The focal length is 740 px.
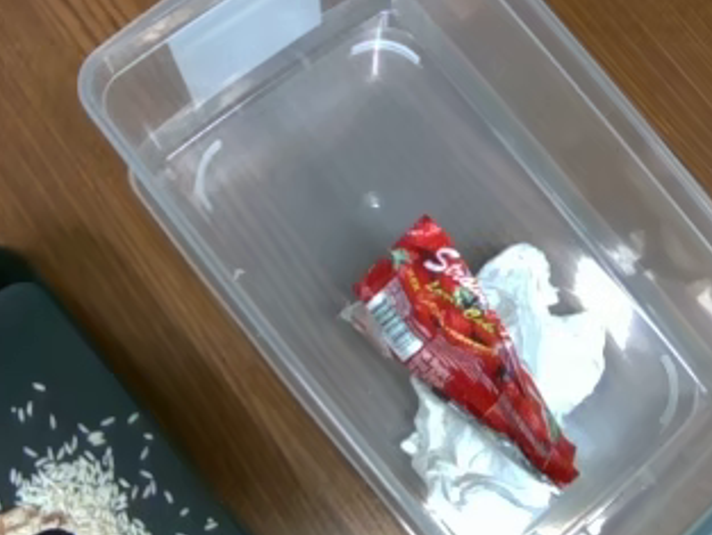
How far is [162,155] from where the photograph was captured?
1.330 feet

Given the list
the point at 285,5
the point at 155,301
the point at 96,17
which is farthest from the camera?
the point at 96,17

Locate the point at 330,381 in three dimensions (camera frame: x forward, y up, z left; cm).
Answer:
(39.2, -6.0, 1.2)

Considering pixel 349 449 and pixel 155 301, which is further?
pixel 155 301

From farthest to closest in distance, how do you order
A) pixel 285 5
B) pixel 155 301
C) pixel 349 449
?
pixel 155 301
pixel 285 5
pixel 349 449

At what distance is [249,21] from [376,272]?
0.13 meters

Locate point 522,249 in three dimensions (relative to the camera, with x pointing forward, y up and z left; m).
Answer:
(0.362, 0.009, -0.083)

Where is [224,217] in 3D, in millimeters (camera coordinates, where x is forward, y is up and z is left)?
(408, 26, 69)

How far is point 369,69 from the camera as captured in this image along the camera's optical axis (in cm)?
42.9

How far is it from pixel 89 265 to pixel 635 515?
320 mm

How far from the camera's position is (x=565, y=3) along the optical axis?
1.478 ft

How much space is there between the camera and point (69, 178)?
1.358ft

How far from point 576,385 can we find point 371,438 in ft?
0.36

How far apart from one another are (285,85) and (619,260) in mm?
211

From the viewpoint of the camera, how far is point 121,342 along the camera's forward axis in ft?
1.30

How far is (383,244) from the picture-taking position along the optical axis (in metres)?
0.41

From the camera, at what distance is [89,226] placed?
16.09 inches

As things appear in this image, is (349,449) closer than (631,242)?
Yes

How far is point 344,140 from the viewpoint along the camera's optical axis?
420 mm

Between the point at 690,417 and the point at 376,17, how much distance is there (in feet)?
0.94

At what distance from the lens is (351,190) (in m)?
0.41

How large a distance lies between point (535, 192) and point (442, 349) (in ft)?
0.44

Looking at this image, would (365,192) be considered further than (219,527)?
Yes
